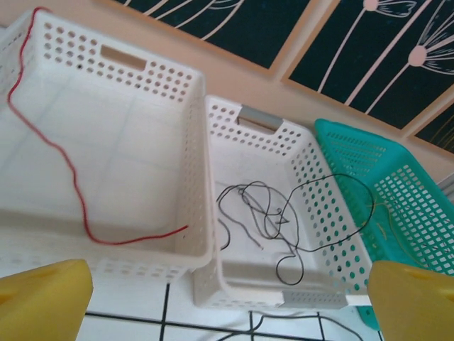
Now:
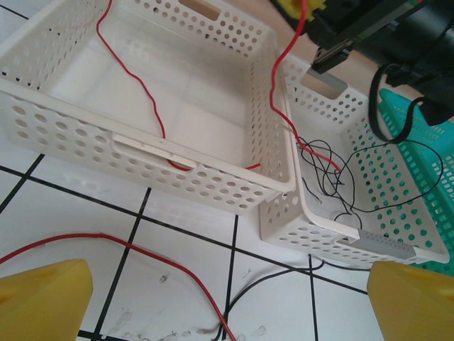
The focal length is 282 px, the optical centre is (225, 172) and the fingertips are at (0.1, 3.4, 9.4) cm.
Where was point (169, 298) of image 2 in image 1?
out of view
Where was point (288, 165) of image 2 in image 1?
[206, 234]
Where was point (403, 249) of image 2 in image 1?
[334, 302]
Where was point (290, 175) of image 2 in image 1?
[207, 245]
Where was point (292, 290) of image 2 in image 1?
out of view
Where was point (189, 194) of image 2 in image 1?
[108, 274]
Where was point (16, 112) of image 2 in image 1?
out of view
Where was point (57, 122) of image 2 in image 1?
out of view
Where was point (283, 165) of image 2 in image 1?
[203, 232]
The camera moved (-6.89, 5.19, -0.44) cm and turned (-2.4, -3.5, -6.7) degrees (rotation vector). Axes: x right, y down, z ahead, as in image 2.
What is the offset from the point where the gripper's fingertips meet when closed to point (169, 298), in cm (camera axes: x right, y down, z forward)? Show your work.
Same point in image 1: out of view, so can't triangulate
Depth by eye ≈ 23.2 cm
Right of the camera = (x - centre x) × depth / focal length = (169 - 225) × 23.2 / 282 = -4.6 cm
Down from the camera = (y - centre y) × depth / focal length = (298 - 172) × 23.2 / 282 = 10.4 cm
Offset = (right, down, depth) - fingertips = (-4.6, 10.4, 23.2) - (0.1, 3.4, 9.4) = (-4.7, 7.0, 13.8) cm
Would the fingertips close on that exact spot? no
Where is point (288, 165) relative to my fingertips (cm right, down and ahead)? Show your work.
Same point in image 1: (206, 234)
Lens distortion: small
With the camera's turn undone = (206, 234) rotated by (2.4, 3.5, 6.7) degrees = (217, 220)
Disparity in x = 217 - 288 = -71 px
Pixels from centre = 217 - 225 = -8 px
Depth = (focal length × move right - pixels from centre × move ahead) / disparity = (282 × (-6.89) - (-8) × (-0.44)) / (-71) = (-1942.98 - 3.52) / (-71) = -1946.5 / (-71) = 27.4 cm
Right of the camera = (x - centre x) × depth / focal length = (288 - 225) × 27.4 / 282 = 6.1 cm
Down from the camera = (y - centre y) × depth / focal length = (165 - 172) × 27.4 / 282 = -0.7 cm
Offset = (right, down, depth) - fingertips = (6.1, -0.7, 27.4) - (0.1, 3.4, 9.4) = (6.0, -4.1, 18.0) cm
Would the fingertips close on that exact spot? no
